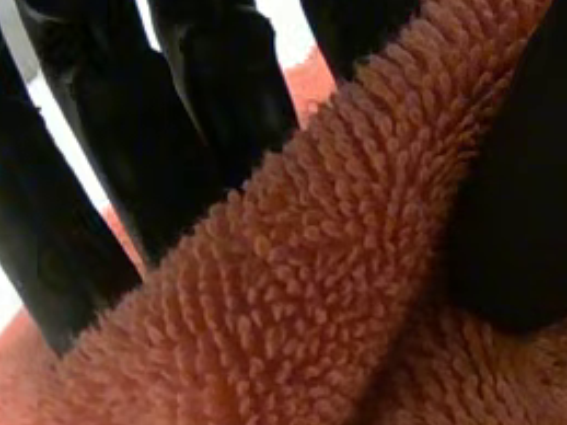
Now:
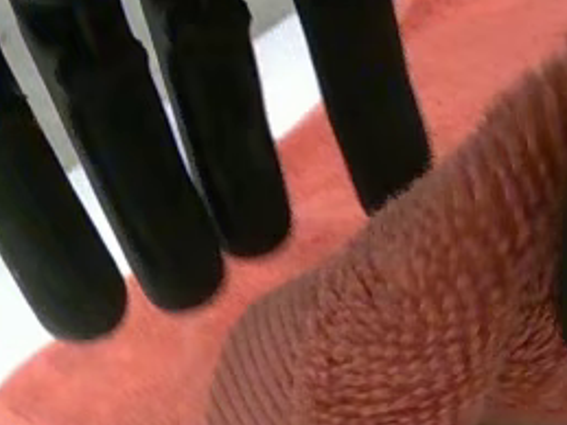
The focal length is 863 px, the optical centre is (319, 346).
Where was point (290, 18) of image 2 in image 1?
out of view
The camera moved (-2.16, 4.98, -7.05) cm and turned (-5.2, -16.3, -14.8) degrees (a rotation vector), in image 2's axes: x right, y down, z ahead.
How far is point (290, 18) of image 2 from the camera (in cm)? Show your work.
In image 1: out of view, so can't triangulate
Depth ~ 65.8 cm
